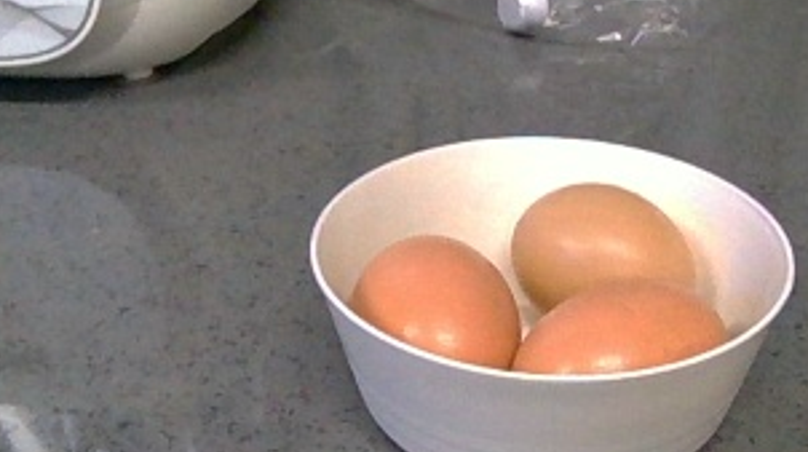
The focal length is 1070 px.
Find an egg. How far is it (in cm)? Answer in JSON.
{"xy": [429, 290], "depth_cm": 25.7}
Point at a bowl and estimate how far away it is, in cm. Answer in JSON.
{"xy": [507, 431], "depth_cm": 23.2}
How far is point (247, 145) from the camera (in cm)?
42.4
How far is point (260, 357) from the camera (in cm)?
30.1
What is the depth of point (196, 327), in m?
0.314
